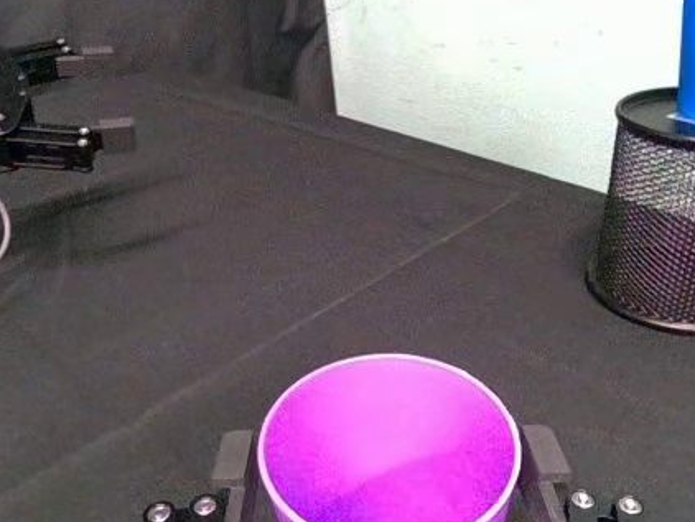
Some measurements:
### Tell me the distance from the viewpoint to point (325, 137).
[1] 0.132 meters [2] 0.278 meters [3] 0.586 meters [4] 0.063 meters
3

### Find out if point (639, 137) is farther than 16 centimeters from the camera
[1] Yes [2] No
1

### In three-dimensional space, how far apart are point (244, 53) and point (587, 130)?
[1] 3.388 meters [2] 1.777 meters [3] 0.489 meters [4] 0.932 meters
3

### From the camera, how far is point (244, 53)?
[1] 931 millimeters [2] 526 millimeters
1

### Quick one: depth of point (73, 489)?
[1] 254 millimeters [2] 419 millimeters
1

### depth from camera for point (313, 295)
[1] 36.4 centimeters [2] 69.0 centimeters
1

